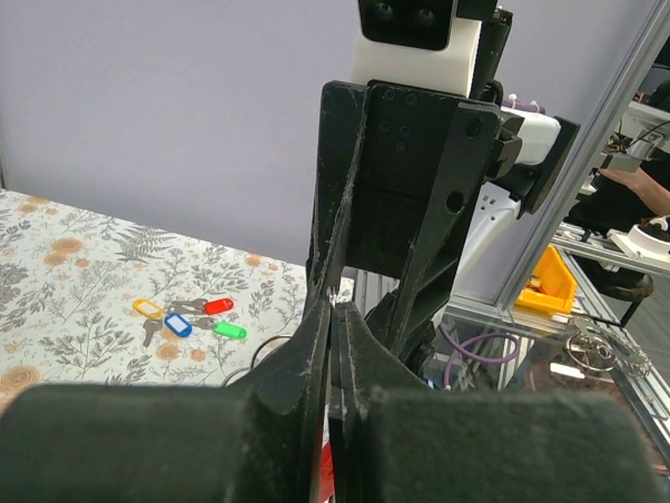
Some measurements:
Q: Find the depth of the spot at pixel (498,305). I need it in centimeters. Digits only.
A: 86.8
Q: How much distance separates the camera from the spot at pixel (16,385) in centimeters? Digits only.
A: 47.8
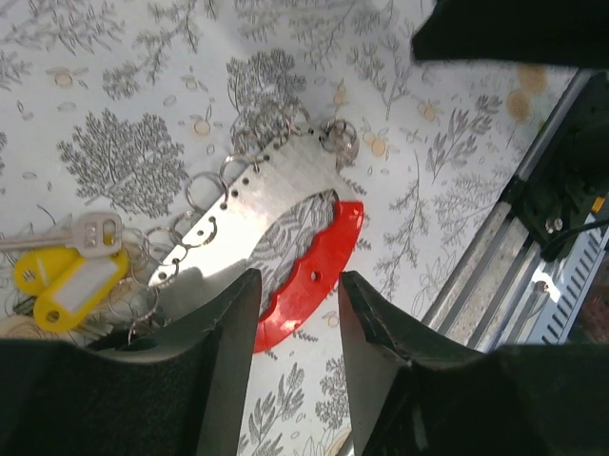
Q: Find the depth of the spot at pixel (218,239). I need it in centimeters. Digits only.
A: 21.4
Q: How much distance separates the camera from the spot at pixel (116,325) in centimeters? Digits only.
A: 19.0
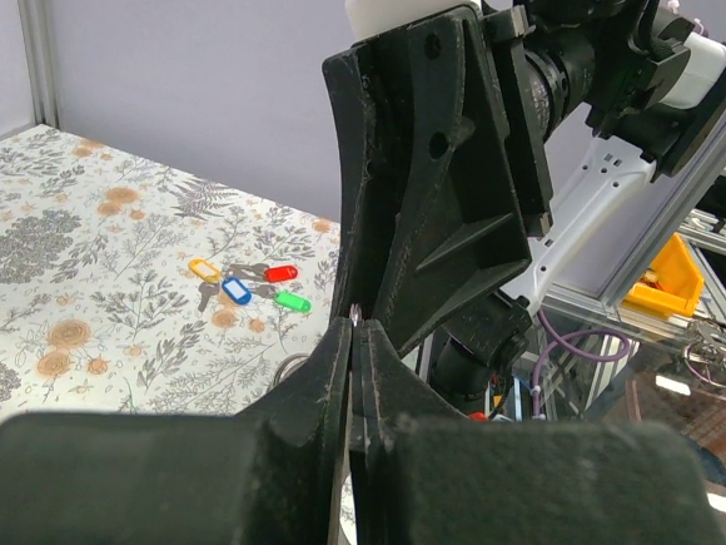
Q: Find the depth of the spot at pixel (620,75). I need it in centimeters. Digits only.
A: 26.4
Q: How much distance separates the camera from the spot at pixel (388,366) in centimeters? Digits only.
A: 10.2
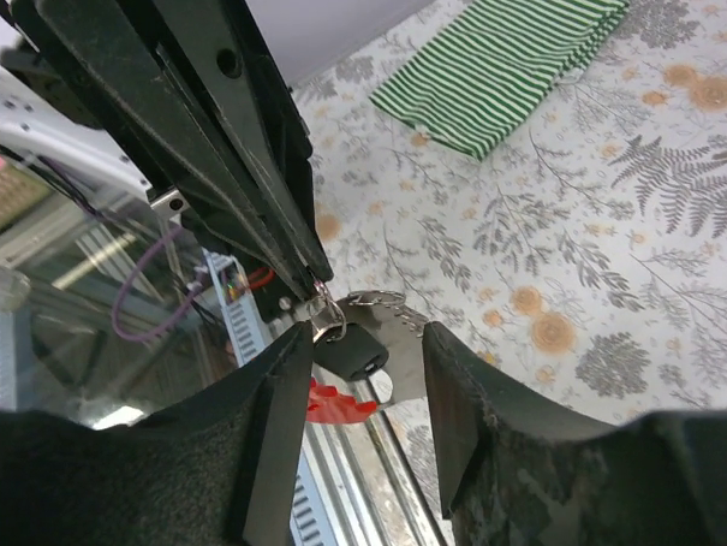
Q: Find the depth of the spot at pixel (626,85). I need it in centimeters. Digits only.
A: 52.3
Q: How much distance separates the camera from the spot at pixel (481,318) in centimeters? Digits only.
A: 47.7
